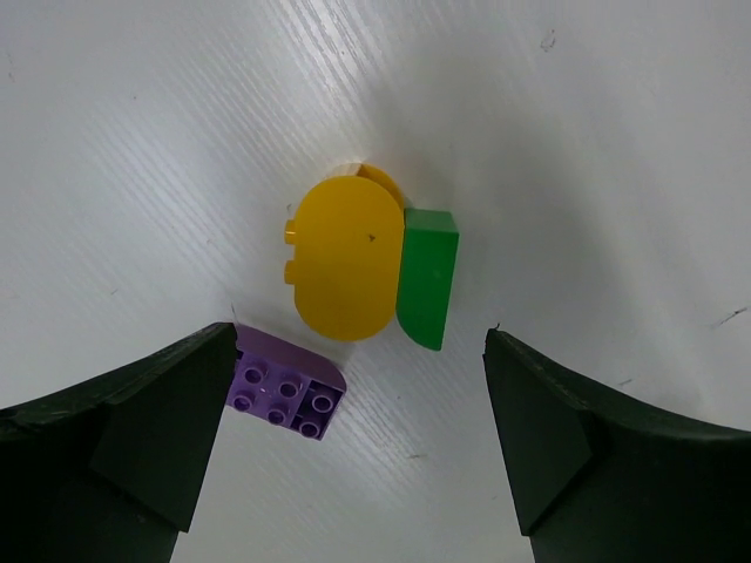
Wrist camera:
Q1. After applying np.flipud to the image, which would appear higher, the rounded yellow lego at pixel (345, 233) or the purple brick at pixel (285, 384)?
A1. the purple brick

Q2. Suppose a haze effect is added that grows stronger toward the bottom of the picture; which of the rounded yellow lego at pixel (345, 233) or the purple brick at pixel (285, 384) looks hazier?
A2. the purple brick

Q3. Suppose the picture is reflected across a vertical line. Would the green lego at pixel (431, 235) then sit to the left or right of the purple brick at pixel (285, 384)?
A3. left

Q4. Would nudging the green lego at pixel (431, 235) leftward in the camera's view give it more room from the purple brick at pixel (285, 384)?
A4. no

